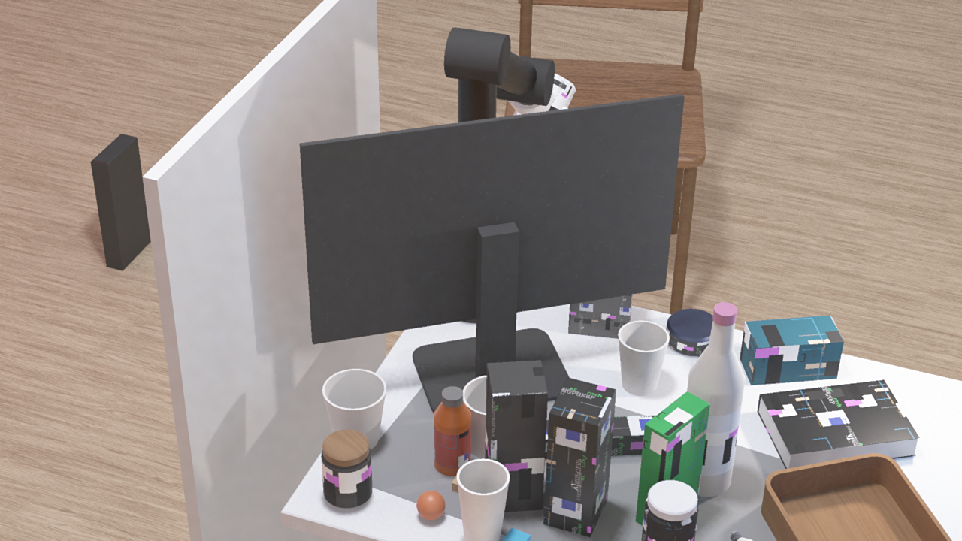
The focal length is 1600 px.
A straight line from the bottle at pixel (724, 399) to the book at pixel (836, 423) would be 0.27 m long.
The ball at pixel (431, 505) has a depth from the camera of 2.17 m.
The surface at (367, 279) lies at roughly 2.28 m from the camera.
The surface at (355, 319) lies at roughly 2.32 m from the camera.
Measured from the camera, the book at pixel (836, 423) is 2.32 m away.
